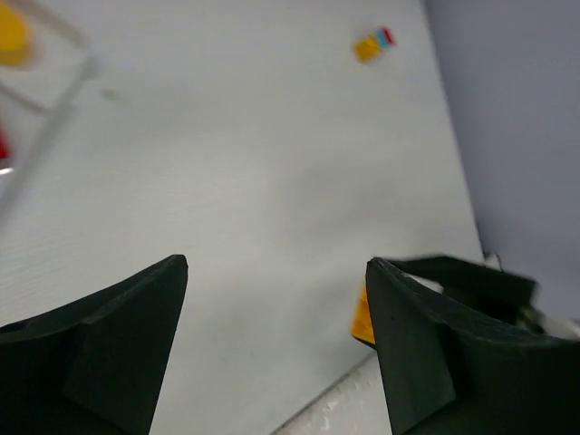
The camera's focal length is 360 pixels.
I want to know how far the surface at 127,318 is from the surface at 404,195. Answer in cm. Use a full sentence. Going straight from the surface at 127,318 to the surface at 404,195 covers 58.4 centimeters.
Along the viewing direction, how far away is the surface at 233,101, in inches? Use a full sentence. From the lens, the surface at 233,101 is about 17.3 inches away.
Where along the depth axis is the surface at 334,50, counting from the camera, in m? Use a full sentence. The z-distance from the camera to the surface at 334,50 is 0.541 meters.
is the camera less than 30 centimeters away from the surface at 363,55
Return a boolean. False
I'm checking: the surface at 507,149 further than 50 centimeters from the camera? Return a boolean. True
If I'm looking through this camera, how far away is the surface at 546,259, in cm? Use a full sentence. From the viewpoint of this photo, the surface at 546,259 is 70.7 centimeters away.
